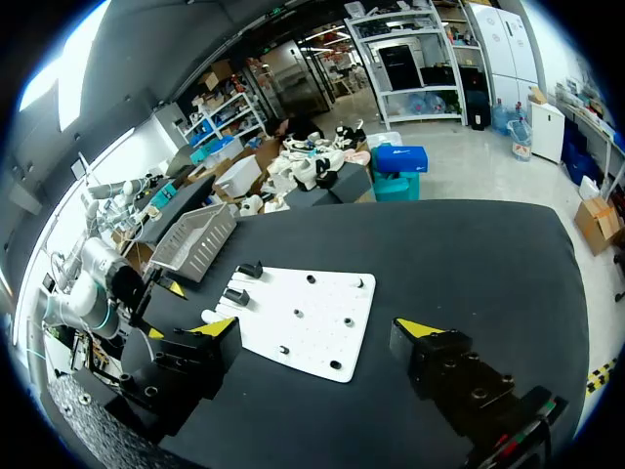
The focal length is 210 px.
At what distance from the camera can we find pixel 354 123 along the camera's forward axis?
3.14 meters

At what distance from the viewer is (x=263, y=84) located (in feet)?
8.40

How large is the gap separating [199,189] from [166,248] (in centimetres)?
85.1

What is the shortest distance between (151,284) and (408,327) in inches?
17.22

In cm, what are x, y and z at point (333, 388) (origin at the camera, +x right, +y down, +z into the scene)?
(2.1, 18.0, 21.4)

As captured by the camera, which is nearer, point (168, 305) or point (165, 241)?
point (168, 305)

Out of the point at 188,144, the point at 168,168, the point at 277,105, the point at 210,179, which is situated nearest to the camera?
the point at 210,179

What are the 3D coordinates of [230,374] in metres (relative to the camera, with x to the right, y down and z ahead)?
(-0.144, 0.217, 0.274)

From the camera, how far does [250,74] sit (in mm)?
2304

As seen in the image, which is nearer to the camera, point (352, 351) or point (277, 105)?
point (352, 351)

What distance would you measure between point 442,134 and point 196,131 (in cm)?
505.8

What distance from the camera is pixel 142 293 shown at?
29.0cm

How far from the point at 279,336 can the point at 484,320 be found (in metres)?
0.29

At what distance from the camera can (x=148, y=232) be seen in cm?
133.5

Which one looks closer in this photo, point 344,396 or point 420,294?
point 344,396

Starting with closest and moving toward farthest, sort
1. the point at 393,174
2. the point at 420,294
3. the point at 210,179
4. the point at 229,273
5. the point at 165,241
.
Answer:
the point at 420,294 → the point at 229,273 → the point at 165,241 → the point at 393,174 → the point at 210,179

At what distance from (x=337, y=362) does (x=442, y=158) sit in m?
2.13

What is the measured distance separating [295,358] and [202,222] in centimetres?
63.4

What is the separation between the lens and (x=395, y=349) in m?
0.09

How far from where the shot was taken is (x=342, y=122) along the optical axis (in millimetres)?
3405

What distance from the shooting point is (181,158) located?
10.687 ft

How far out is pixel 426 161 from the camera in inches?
41.67

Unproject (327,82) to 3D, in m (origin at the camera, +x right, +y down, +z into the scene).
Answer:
(0.291, -4.342, 4.230)
